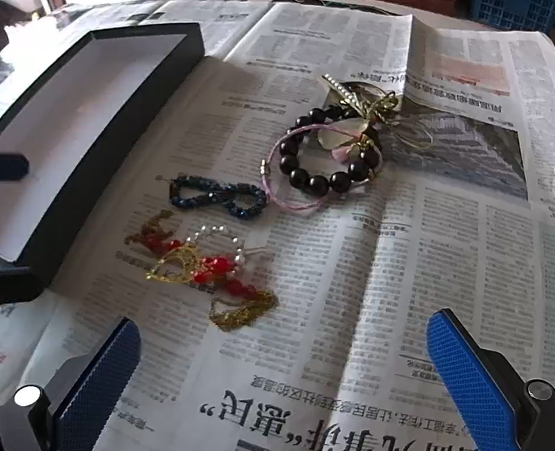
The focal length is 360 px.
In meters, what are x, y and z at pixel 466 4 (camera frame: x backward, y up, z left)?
(-1.273, 1.029, -0.879)

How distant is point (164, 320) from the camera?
8.00 inches

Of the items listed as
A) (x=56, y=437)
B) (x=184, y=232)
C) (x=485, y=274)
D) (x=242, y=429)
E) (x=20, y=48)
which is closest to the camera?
(x=56, y=437)

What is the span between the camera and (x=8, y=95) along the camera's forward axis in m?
0.385

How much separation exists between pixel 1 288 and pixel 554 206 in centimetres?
35.1

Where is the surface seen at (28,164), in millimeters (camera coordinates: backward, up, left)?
(-170, 35, 145)

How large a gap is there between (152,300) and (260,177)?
0.374ft

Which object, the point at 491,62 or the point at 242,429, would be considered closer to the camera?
the point at 242,429

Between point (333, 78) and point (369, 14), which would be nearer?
point (333, 78)

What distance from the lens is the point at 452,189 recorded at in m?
0.238

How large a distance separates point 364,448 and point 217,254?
0.470 ft

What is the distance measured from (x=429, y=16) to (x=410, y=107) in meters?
1.401

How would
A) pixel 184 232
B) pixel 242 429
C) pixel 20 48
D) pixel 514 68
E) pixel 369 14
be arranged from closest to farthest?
pixel 242 429
pixel 184 232
pixel 514 68
pixel 369 14
pixel 20 48

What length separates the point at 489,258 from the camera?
20.6 centimetres

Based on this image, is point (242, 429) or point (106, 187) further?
point (106, 187)

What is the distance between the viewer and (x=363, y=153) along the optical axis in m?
0.246

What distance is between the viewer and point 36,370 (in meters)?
0.185

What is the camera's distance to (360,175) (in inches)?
9.36

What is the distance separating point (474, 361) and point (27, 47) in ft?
2.428

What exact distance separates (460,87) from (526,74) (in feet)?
0.300

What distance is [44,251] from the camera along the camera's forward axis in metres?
0.209

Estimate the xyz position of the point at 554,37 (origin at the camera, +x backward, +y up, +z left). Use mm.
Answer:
(-1275, 989, -1462)

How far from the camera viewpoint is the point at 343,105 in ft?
0.977
